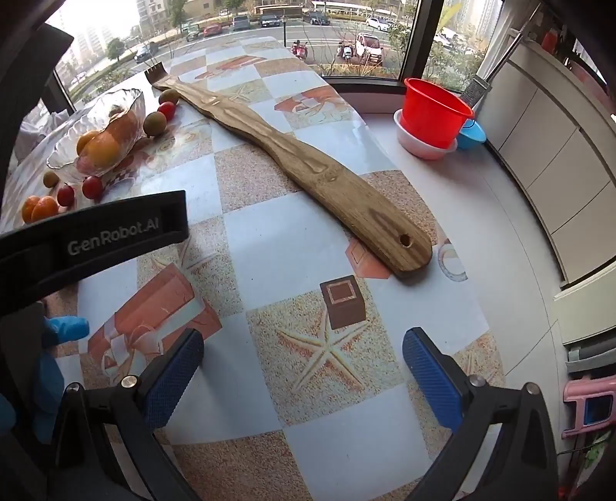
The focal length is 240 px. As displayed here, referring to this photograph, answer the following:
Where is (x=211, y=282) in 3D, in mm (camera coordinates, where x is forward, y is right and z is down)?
(124, -50, 10)

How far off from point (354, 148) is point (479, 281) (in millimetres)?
804

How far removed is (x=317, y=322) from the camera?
11.6 centimetres

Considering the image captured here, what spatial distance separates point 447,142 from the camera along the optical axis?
797 mm

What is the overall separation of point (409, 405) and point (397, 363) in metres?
0.025

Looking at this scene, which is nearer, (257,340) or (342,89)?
(257,340)

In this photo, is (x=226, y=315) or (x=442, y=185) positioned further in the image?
(x=442, y=185)

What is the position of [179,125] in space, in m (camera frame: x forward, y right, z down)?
(0.186, -0.123, -0.139)

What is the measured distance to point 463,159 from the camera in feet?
3.034

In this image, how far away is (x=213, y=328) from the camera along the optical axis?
11.4 cm

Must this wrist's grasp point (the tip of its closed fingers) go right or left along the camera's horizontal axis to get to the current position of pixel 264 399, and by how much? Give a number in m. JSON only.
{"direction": "left", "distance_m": 0.020}

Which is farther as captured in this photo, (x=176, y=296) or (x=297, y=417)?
(x=176, y=296)

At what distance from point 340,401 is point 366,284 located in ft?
0.204

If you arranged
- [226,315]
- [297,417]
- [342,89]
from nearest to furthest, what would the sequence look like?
[297,417]
[226,315]
[342,89]

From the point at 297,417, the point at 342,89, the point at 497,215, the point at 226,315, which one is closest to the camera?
the point at 297,417

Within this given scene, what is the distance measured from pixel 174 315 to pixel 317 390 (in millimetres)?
86

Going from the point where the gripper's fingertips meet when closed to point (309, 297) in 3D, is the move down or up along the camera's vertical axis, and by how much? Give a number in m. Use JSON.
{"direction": "up", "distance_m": 0.019}

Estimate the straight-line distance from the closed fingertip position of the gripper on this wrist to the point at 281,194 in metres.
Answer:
0.083

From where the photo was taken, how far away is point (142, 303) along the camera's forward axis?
0.387ft

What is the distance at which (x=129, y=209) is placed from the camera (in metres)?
0.070

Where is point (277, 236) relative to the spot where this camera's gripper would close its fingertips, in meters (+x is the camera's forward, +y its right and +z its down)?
(0.006, -0.015, -0.052)

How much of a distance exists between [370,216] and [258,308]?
7.9cm

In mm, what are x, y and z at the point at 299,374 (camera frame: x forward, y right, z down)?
(106, -1, 54)

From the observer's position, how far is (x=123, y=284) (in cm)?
12.2

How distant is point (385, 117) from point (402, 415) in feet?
4.325

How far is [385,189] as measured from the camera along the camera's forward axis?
0.145 m

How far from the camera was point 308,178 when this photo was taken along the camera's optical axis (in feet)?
0.450
